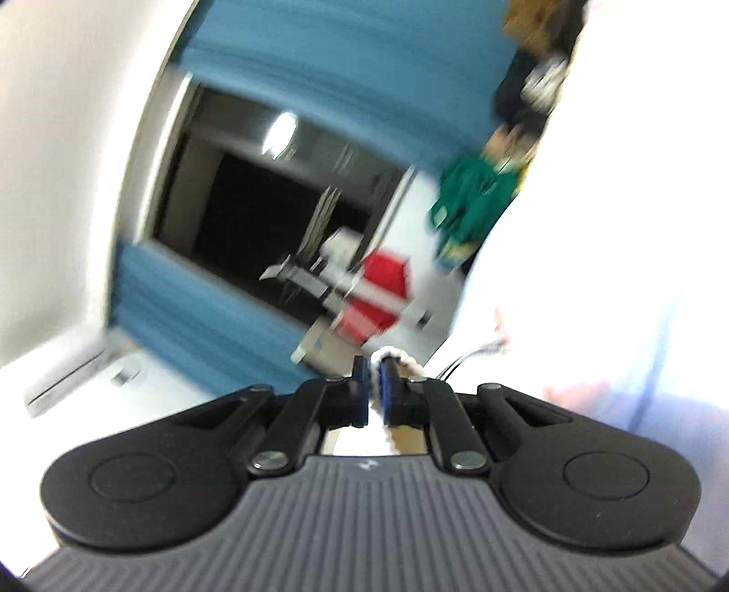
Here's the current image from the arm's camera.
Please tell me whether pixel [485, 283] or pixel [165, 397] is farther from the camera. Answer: pixel [165, 397]
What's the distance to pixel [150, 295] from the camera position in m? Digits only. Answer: 2.09
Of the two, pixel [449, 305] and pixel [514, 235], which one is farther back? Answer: pixel [449, 305]
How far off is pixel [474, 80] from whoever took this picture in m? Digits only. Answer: 1.51
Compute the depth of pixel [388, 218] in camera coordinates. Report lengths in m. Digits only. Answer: 1.83
